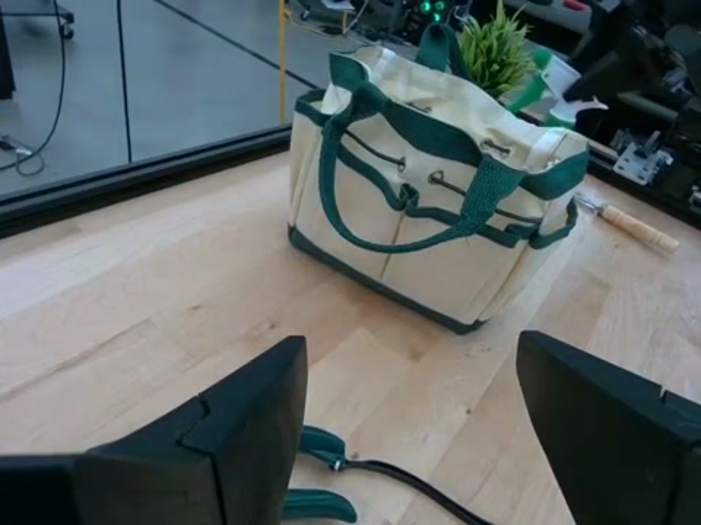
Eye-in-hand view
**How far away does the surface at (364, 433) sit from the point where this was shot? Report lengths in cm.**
approximately 27 centimeters

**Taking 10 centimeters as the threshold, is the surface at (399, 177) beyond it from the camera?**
yes

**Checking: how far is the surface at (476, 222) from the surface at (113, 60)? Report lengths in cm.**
approximately 299 centimeters

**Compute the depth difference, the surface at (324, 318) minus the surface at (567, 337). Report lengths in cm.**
approximately -5 centimeters

